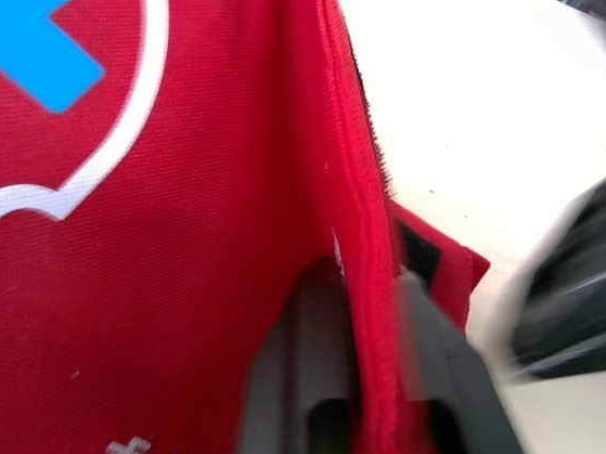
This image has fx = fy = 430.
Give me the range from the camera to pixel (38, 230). 92 mm
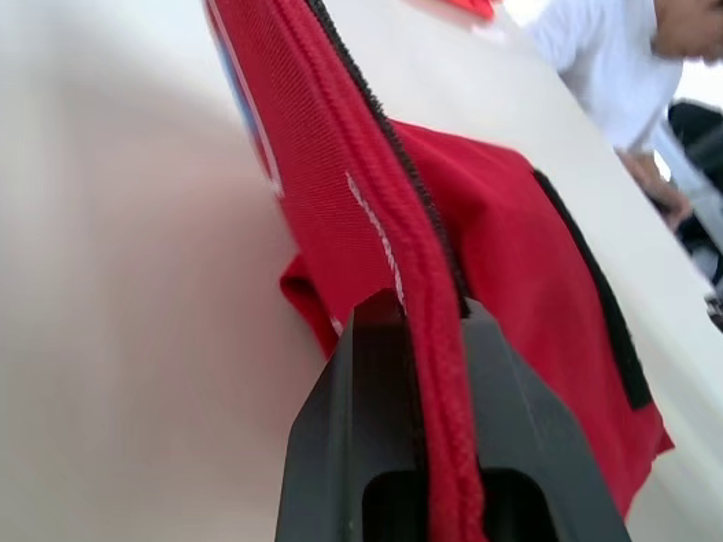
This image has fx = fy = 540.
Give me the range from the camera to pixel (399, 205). 67 mm
